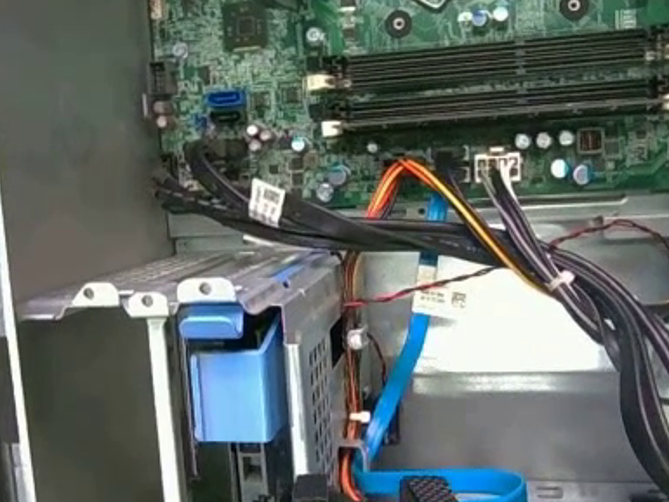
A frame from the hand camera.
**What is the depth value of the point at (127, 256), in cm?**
30.4 centimetres

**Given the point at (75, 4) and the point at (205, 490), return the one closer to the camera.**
The point at (205, 490)

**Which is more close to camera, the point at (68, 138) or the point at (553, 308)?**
The point at (68, 138)

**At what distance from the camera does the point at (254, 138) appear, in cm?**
32.2 centimetres

